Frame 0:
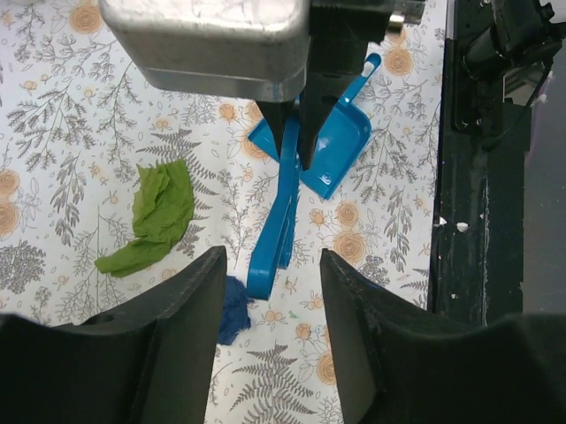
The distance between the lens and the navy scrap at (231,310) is 40.6 cm.
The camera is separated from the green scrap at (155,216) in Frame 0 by 40.1 cm.
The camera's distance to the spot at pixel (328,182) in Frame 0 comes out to 43.6 cm.
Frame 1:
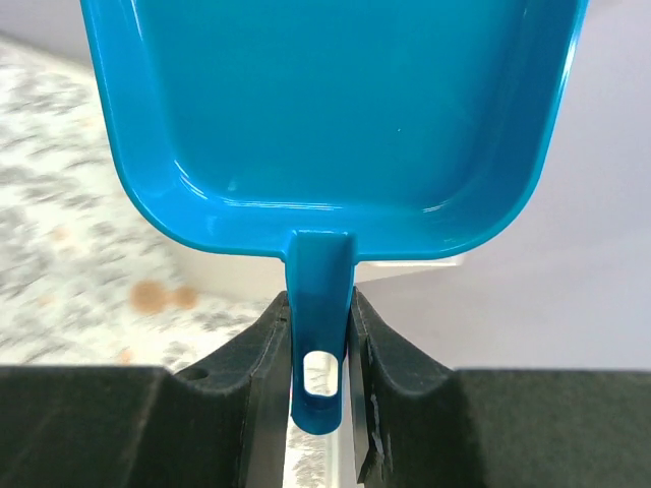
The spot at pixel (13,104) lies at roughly 40.6 cm from the camera.
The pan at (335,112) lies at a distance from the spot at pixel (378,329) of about 6.8 cm.
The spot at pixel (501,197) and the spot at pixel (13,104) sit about 49.0 cm from each other.
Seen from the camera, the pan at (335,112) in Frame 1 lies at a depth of 12.5 cm.
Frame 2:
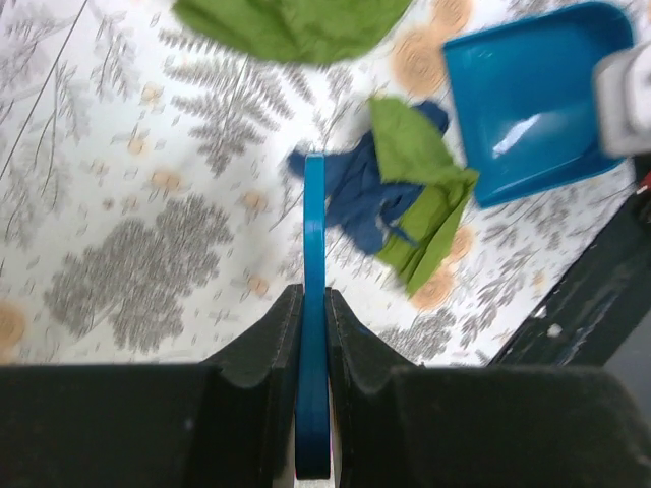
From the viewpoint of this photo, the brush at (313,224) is 13.3 cm away.
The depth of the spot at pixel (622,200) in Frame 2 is 36.3 cm.
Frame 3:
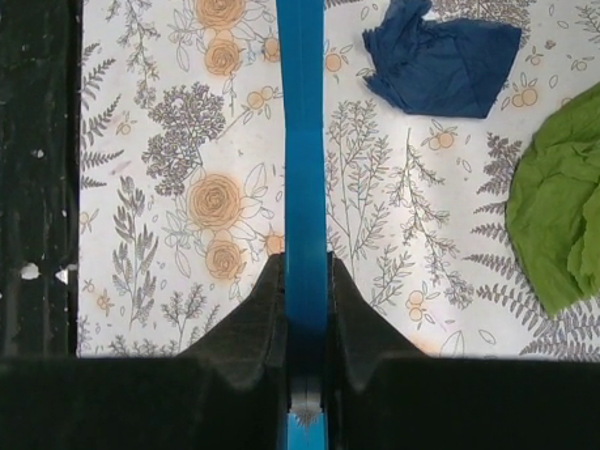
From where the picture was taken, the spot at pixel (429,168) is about 33.6 cm away.
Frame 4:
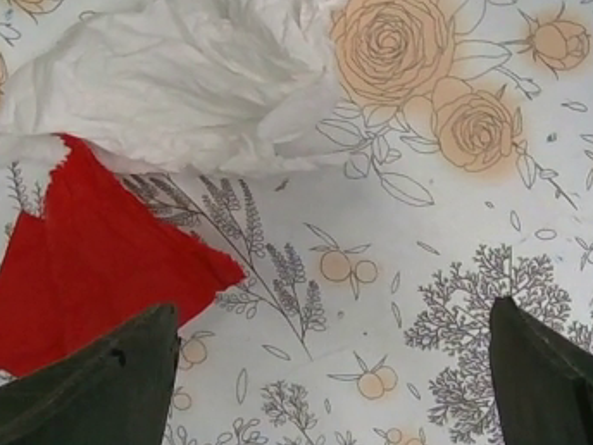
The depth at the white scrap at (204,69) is 20.4 cm.
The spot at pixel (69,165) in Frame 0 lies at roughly 40.8 cm from the camera.
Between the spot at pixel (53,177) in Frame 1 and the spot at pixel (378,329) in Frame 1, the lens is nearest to the spot at pixel (378,329) in Frame 1.
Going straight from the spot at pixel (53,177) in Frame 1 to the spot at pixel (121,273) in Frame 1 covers 12.0 cm.
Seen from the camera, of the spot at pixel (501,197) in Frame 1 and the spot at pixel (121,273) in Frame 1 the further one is the spot at pixel (121,273) in Frame 1.
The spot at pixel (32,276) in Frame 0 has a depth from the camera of 39.2 cm.
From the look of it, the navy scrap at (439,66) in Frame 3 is 32.6 cm from the camera.
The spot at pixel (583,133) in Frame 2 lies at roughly 29.7 cm from the camera.
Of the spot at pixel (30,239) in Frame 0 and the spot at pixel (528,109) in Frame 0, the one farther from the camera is the spot at pixel (528,109) in Frame 0.
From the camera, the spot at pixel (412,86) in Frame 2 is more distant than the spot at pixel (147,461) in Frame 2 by 25.5 cm.
